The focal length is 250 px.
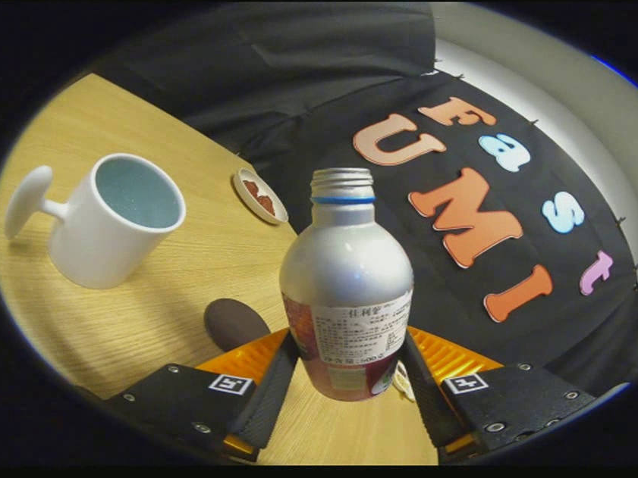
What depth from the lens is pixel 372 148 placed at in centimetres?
90.6

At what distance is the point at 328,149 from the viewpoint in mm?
948

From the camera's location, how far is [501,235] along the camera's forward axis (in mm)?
706

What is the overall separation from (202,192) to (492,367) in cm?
47.4

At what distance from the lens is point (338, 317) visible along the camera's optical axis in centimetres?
9.9

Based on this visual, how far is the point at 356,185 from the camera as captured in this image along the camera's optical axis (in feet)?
0.33

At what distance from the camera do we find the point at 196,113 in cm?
72.1

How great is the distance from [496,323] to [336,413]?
27.88 inches

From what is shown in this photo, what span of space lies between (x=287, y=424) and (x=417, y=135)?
106.0 cm

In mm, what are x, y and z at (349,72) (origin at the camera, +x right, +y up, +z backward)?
(103, 797, -803)

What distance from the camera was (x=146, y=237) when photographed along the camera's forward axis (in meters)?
0.12

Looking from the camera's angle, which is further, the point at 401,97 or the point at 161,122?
the point at 401,97

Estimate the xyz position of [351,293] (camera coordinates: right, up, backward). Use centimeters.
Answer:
(1.3, -2.5, -9.5)

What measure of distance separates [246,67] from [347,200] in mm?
897

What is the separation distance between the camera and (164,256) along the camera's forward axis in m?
0.23

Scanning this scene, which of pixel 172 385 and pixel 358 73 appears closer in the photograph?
pixel 172 385

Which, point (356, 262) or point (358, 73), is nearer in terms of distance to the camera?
point (356, 262)

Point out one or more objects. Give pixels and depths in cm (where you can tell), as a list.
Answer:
- wooden table (154, 318): 17.1 cm
- bottle (347, 287): 9.5 cm
- cup (113, 218)
- small dish (260, 197)
